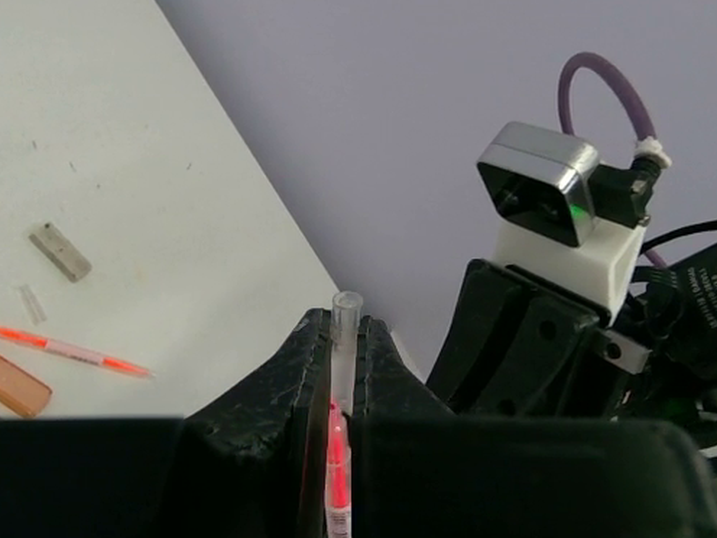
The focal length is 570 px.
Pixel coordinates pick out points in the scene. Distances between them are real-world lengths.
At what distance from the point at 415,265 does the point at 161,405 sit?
407 millimetres

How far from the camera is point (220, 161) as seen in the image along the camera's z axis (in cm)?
72.6

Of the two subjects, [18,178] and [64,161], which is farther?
[64,161]

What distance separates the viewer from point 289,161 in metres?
0.81

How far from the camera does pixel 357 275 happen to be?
844 millimetres

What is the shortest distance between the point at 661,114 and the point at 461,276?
12.31 inches

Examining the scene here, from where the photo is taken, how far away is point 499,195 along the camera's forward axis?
226 millimetres

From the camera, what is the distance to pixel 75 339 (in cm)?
48.4

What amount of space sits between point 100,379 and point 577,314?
0.42 m

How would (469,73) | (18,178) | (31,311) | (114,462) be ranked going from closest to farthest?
(114,462), (31,311), (18,178), (469,73)

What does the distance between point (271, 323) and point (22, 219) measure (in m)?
0.28

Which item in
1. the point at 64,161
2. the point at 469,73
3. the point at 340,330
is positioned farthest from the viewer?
the point at 469,73

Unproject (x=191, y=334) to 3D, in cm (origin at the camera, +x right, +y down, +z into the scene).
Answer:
(-16.9, 6.7, 58.0)

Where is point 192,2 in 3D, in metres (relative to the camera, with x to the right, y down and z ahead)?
(-0.228, -0.368, 0.780)

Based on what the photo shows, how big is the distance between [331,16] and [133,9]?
0.818 ft

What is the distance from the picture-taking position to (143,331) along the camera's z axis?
538 mm

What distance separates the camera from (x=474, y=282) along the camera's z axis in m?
0.23

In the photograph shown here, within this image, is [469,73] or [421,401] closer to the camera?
[421,401]

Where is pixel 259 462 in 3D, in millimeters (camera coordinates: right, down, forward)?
(-8, 16, 49)

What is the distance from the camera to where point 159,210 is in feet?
2.02

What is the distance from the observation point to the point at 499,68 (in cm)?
66.5

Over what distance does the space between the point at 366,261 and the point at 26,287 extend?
18.15 inches

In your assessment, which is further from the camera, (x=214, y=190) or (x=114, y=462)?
(x=214, y=190)
